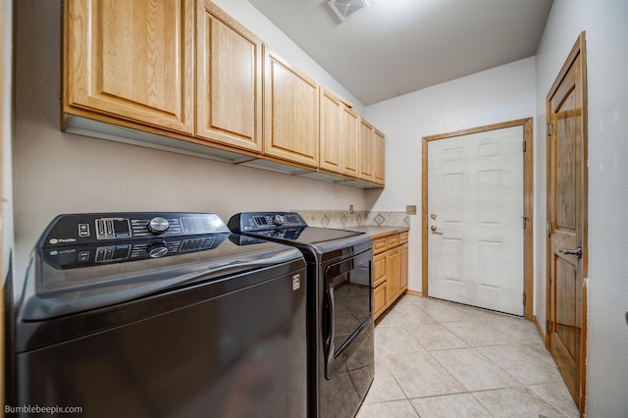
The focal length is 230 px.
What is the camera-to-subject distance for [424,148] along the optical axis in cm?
301

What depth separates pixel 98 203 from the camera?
1083mm

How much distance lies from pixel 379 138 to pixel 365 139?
1.52 feet

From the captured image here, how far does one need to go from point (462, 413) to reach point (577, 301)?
0.91 m

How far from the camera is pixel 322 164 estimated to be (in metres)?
1.98

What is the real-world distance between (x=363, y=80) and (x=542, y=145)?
1932mm

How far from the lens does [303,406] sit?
3.20 feet

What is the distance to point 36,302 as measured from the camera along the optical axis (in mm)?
422

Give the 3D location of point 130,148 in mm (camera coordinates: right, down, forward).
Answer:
(-943, -311, 1188)

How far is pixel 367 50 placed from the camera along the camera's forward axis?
2307mm

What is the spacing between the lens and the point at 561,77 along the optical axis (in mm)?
1566

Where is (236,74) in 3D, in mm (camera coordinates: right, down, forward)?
(-440, -771, 1317)

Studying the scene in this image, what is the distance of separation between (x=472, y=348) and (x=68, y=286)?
250 cm

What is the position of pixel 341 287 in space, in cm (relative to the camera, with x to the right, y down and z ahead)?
(15, 42, 121)

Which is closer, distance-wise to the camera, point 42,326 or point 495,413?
point 42,326

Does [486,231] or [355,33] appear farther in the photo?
[486,231]

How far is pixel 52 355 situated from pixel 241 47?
5.00 ft

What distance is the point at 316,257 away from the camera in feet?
3.43

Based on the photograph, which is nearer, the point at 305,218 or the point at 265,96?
the point at 265,96

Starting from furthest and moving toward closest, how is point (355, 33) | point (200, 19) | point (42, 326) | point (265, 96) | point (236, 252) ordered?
point (355, 33) > point (265, 96) > point (200, 19) > point (236, 252) > point (42, 326)

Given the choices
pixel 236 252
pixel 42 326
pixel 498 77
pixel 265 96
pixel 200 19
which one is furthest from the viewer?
pixel 498 77

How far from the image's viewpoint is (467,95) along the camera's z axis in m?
2.75

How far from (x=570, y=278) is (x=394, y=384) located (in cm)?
129
